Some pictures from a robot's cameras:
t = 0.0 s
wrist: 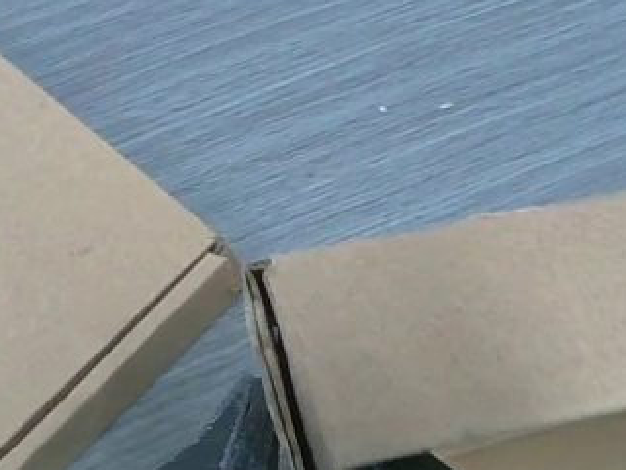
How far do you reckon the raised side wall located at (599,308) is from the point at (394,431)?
2.9 centimeters.
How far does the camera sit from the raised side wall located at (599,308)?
9.0 centimeters.
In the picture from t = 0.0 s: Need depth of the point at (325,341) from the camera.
9.3 centimeters.
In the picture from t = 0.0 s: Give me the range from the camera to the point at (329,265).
9.7 centimeters.
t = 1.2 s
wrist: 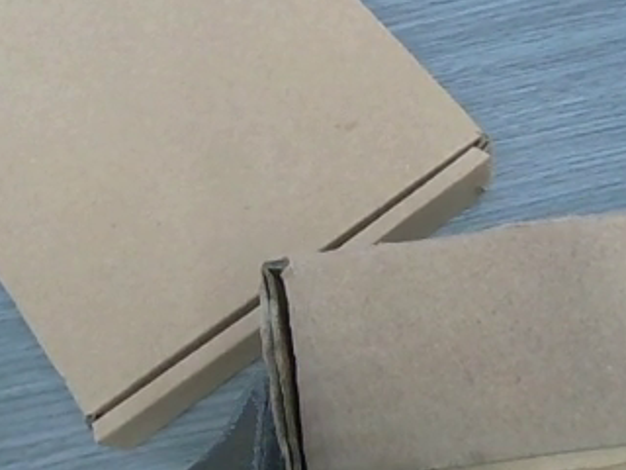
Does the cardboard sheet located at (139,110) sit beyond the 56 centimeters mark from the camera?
No.
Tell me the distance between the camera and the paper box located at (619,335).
8.6 centimeters.
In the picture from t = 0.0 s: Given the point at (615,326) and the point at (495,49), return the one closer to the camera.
The point at (615,326).
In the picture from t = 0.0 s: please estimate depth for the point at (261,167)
25.9 centimeters.
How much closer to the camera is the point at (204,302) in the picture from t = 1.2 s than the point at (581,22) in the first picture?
8.1 centimeters.
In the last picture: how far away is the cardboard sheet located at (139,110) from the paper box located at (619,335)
17.1 centimeters.
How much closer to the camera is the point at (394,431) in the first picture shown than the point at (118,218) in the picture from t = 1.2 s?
12.6 centimeters.
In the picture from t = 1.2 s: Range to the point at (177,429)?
22.0 centimeters.
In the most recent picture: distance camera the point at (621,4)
26.3 centimeters.
